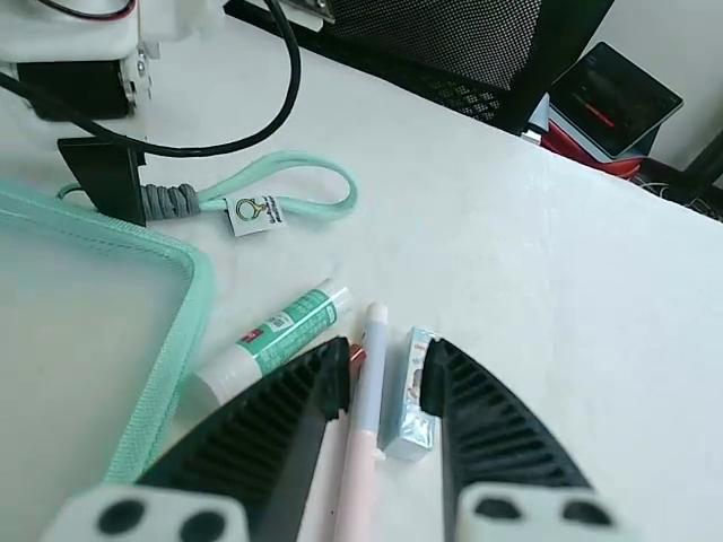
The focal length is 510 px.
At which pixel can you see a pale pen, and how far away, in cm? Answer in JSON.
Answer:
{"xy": [364, 419], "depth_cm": 21.6}

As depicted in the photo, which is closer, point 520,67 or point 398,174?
point 398,174

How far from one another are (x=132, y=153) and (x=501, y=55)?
0.505 m

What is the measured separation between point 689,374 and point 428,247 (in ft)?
0.590

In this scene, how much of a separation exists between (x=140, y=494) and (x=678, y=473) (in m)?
0.279

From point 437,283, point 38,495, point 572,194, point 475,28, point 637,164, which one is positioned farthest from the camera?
point 637,164

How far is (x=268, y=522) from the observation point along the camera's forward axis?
0.079 metres

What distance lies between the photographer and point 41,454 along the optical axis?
7.03 inches

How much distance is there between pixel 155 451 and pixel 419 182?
9.46 inches

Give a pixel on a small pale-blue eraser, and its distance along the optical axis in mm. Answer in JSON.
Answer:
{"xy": [407, 395], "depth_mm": 219}

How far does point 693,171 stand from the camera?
176.4 centimetres

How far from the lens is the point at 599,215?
0.408 meters

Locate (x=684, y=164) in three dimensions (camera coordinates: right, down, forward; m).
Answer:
(1.086, -0.374, 1.786)

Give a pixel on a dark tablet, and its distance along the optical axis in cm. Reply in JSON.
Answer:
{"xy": [616, 97], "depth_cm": 124.9}

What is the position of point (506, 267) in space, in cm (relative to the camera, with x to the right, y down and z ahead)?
(8.6, -0.3, 33.0)

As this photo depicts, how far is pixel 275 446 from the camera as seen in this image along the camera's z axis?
3.67 inches

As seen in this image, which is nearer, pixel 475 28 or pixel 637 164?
pixel 475 28

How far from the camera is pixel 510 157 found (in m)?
0.422

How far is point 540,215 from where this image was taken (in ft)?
1.252

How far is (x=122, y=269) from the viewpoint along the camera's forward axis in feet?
0.778
